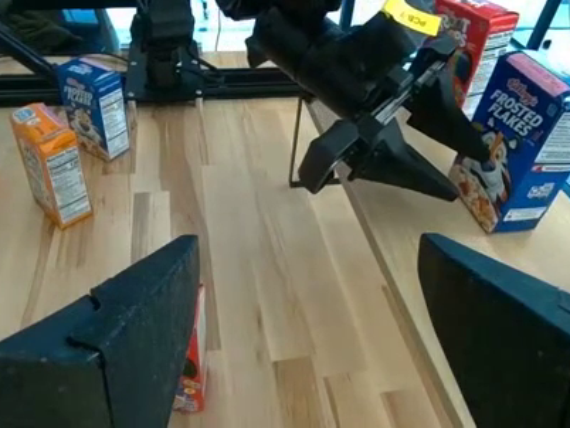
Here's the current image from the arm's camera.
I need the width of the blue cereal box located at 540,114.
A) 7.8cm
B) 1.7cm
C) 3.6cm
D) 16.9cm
A
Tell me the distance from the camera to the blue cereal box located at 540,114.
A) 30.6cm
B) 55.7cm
A
